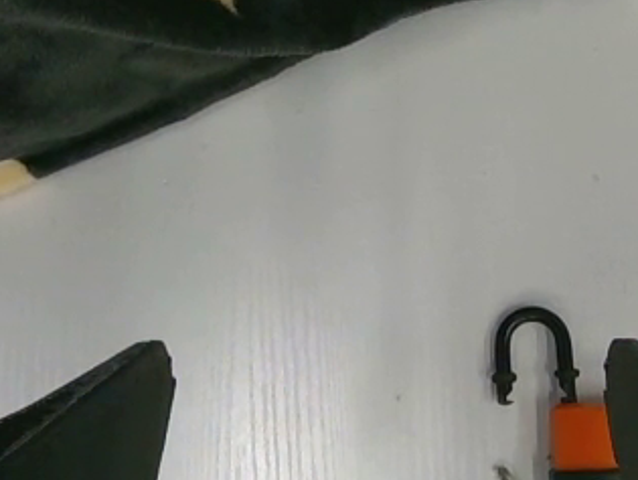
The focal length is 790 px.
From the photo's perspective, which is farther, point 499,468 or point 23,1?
point 499,468

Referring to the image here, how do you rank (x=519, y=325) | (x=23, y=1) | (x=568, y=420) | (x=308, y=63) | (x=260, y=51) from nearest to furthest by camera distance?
(x=23, y=1)
(x=260, y=51)
(x=568, y=420)
(x=519, y=325)
(x=308, y=63)

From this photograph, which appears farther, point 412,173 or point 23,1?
point 412,173

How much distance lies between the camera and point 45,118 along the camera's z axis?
29.8cm

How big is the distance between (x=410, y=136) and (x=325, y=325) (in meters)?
0.091

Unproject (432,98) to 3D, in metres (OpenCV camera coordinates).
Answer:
(0.051, -0.063, 0.349)

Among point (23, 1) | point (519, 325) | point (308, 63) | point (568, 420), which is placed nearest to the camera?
point (23, 1)

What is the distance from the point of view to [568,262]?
1.091ft

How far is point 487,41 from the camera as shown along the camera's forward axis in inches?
13.73

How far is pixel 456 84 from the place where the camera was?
34.8cm

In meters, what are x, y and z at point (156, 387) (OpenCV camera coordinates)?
(-0.029, 0.027, 0.146)

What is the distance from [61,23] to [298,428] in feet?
0.616

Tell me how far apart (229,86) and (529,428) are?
0.194m

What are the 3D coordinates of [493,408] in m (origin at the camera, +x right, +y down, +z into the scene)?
(0.074, 0.071, 0.329)

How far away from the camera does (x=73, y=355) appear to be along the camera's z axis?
1.167 feet

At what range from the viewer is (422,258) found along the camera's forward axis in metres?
0.341

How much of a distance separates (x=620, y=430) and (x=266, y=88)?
0.258 metres

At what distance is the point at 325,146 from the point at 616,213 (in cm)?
13.1

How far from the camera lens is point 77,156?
356mm

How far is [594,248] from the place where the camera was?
0.332m

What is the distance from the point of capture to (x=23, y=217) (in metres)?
0.366

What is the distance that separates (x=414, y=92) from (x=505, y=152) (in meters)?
0.049

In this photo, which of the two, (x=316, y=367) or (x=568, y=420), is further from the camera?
(x=316, y=367)
